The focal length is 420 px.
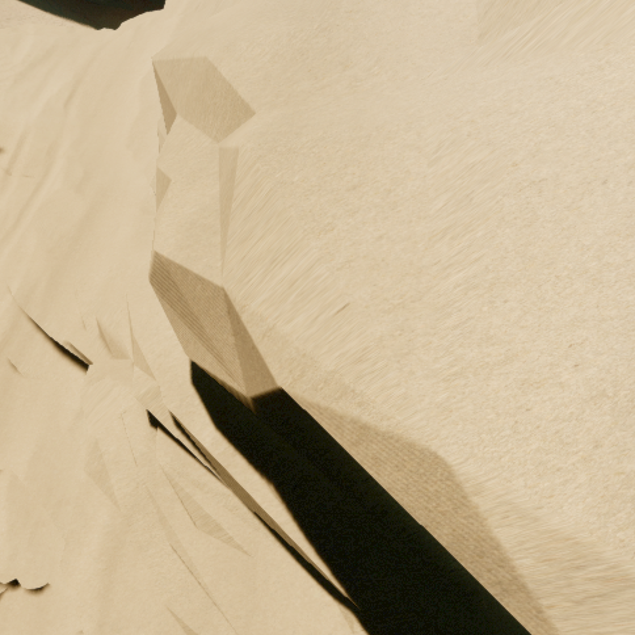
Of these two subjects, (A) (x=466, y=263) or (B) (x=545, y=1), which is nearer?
(A) (x=466, y=263)

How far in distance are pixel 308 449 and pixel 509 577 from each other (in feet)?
4.12

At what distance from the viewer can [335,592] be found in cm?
350

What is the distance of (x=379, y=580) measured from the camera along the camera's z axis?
114 inches

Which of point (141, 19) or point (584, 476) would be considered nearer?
point (584, 476)

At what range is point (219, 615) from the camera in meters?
3.96

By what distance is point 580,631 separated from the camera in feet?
3.56

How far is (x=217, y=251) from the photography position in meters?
2.30

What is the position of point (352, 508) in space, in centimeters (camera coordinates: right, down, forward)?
(22, 115, 254)

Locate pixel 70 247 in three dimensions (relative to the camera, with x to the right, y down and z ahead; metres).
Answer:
(-5.05, -1.46, 9.05)

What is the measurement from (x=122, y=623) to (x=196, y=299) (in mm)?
3705

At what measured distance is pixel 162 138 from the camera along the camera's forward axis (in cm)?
487

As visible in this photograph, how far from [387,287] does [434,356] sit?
0.31 m

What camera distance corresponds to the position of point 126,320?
5.28 metres

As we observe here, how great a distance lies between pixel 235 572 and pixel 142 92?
11967 millimetres

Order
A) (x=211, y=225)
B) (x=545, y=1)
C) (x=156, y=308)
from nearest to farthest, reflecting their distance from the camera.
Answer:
(x=545, y=1) → (x=211, y=225) → (x=156, y=308)

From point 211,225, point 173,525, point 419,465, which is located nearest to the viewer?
point 419,465

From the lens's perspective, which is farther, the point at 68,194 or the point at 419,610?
the point at 68,194

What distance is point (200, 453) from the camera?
12.9 ft

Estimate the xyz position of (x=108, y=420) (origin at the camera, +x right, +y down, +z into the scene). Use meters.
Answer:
(-2.34, 1.16, 4.96)

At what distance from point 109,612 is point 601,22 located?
18.8ft

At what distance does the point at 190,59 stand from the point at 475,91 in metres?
2.42
